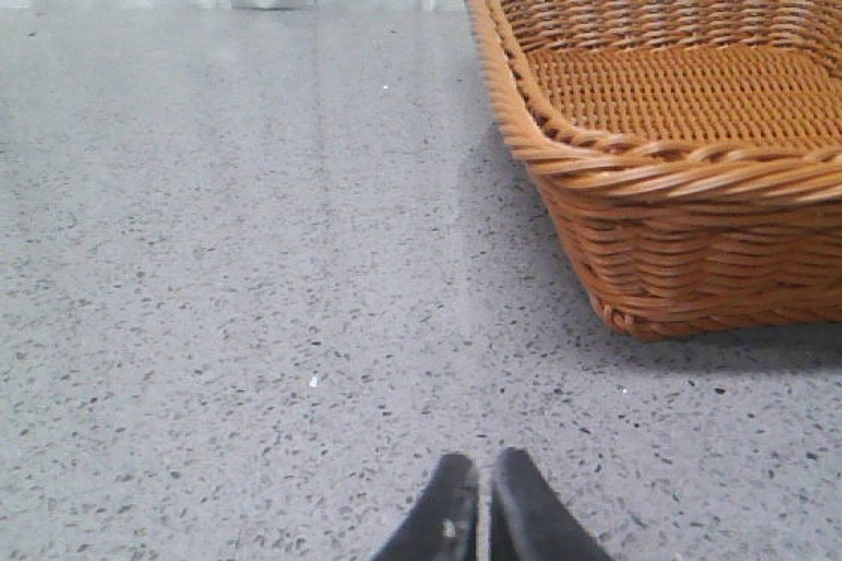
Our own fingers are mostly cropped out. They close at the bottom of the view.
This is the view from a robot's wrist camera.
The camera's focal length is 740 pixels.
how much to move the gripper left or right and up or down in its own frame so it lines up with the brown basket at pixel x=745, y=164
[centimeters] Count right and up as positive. 6.1, 4.8
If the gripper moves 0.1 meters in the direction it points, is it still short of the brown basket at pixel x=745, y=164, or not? no
